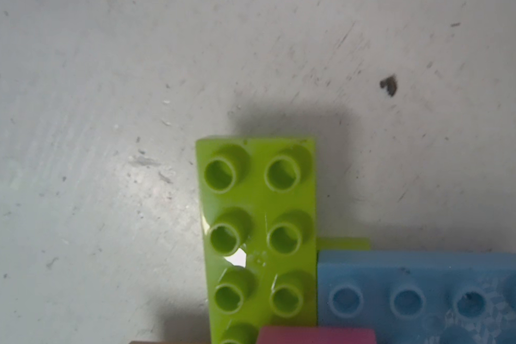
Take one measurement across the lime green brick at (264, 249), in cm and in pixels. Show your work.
Actual size ≈ 2.9 cm
Endpoints: (204, 251), (316, 248)
Size in the image = √((316 − 204)² + (251 − 248)²) = 112 px
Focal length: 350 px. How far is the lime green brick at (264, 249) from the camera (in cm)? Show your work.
Distance = focal length × actual size / size in the image = 350 × 2.9 / 112 = 9.1 cm
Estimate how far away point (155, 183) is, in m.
0.11
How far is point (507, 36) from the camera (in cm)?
9.0
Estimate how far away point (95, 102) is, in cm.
10.2
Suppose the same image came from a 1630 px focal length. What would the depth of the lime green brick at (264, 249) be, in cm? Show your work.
Distance = focal length × actual size / size in the image = 1630 × 2.9 / 112 = 42.2 cm
